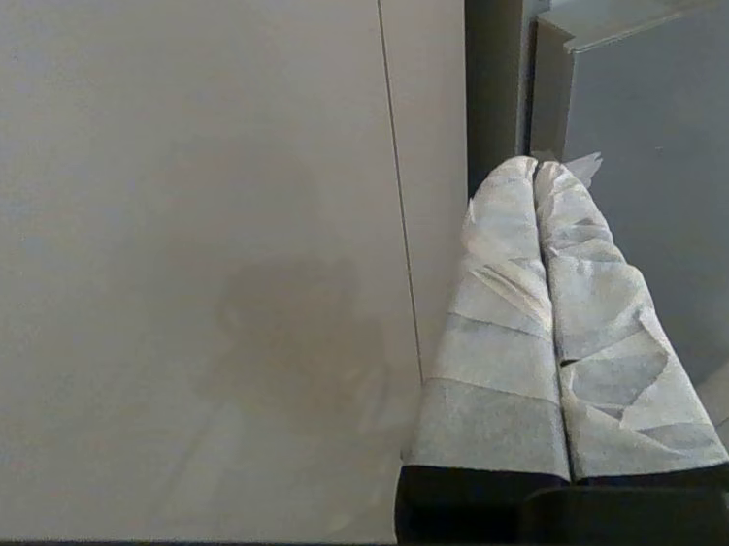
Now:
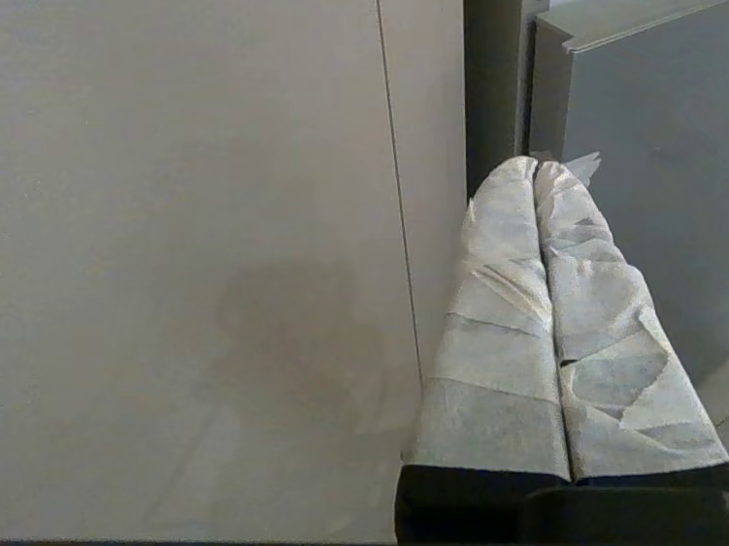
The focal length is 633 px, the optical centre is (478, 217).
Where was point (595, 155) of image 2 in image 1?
[596, 155]
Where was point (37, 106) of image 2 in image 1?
[40, 106]
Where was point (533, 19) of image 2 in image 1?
[534, 20]
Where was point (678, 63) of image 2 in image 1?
[678, 63]
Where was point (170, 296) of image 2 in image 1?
[172, 295]
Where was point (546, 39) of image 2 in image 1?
[547, 39]
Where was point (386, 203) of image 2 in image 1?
[388, 203]
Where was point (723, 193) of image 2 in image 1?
[724, 193]
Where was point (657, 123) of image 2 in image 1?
[658, 123]
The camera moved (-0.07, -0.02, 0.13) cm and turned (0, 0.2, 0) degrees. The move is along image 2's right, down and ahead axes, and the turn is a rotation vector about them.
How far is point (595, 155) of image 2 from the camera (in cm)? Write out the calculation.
Same point in image 1: (596, 155)
Lens distortion: small
Corrected for the turn = (596, 155) rotated by (0, -0.2, 0) degrees = (594, 155)
Shift in x = 594 − 595 = -1 px, too small to triangulate
Depth ≈ 51.1 cm
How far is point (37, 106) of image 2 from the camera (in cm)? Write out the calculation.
Same point in image 1: (40, 106)
Lens distortion: small
Corrected for the turn = (40, 106) rotated by (0, -0.2, 0) degrees = (37, 106)
Shift in x = 37 − 37 = 0 px, too small to triangulate
Depth ≈ 32.0 cm
